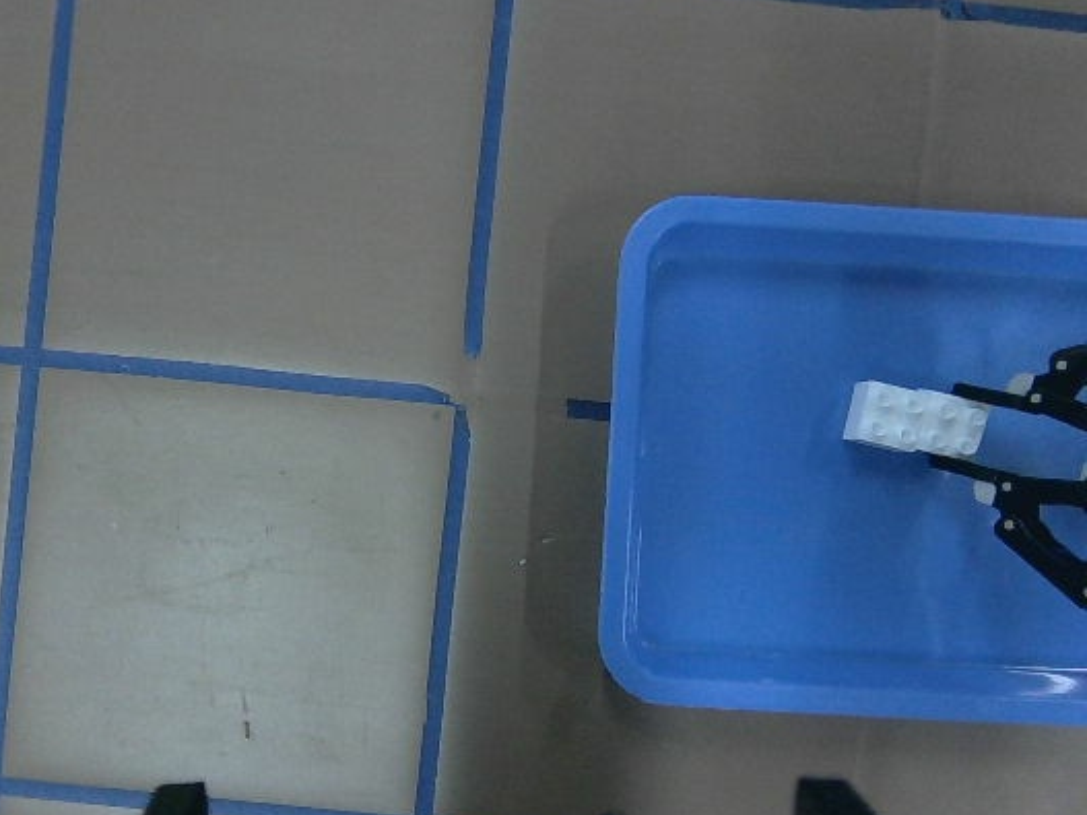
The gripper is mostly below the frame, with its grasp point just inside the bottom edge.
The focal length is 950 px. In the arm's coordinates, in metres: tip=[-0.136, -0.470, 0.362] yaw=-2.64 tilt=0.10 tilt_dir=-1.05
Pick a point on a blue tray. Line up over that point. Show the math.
Blue tray: at (791, 568)
Spot straight below the gripper: (457, 545)
Gap right in the image ≈ 0.182 m
Gap up in the image ≈ -0.015 m
Image right, in the arm's axes = (cos(yaw), sin(yaw)) = (cos(-2.64), sin(-2.64)) = (-0.877, -0.481)
Image up, in the arm's axes = (-sin(yaw), cos(yaw)) = (0.481, -0.877)
Move = gap right × image right + gap up × image up = 0.182 × (-0.877, -0.481) + (-0.015) × (0.481, -0.877) = (-0.167, -0.074) m
Goal = tip + move = (-0.136, -0.470) + (-0.167, -0.074) = (-0.303, -0.544) m
Distance to move = √((-0.167)² + (-0.074)²) = 0.183 m
Lined up to begin with (within 0.02 m)? 0.183 ≥ 0.02, so no
